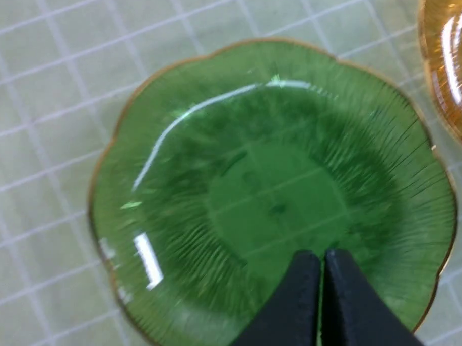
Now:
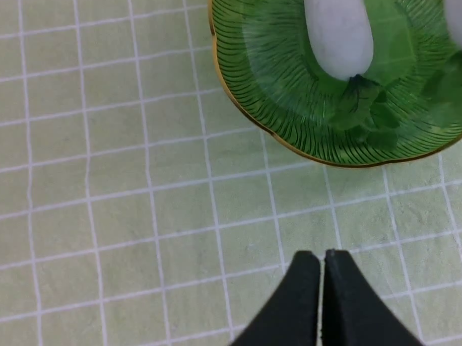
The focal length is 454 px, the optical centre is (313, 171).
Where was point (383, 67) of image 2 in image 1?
[313, 231]
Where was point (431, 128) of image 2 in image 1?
hidden
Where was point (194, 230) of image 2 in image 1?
out of view
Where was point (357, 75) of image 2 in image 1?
hidden
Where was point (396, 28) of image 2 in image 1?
[320, 183]
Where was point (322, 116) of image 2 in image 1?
hidden
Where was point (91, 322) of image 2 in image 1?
out of view
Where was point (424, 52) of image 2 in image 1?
[357, 205]
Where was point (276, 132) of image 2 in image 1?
out of view
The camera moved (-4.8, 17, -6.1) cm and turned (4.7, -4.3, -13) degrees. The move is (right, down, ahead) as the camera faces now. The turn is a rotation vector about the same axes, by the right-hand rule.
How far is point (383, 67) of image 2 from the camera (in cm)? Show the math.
In image 1: (313, 231)
Lens distortion: small
With the camera's turn undone = (313, 231) rotated by (-4.7, 4.3, 13) degrees = (329, 272)
Shift in y = 272 - 67 = 205 px
Pixels from centre = 272 - 171 = 101 px
Depth = (focal length · move down - pixels from centre · move ahead) / shift = (454 · 17 - 101 · (-6.1)) / 205 = (7718 - (-616.1)) / 205 = 8334.1 / 205 = 40.7 cm
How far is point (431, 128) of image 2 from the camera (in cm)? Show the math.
In image 1: hidden, so can't triangulate
Depth ≈ 37.1 cm
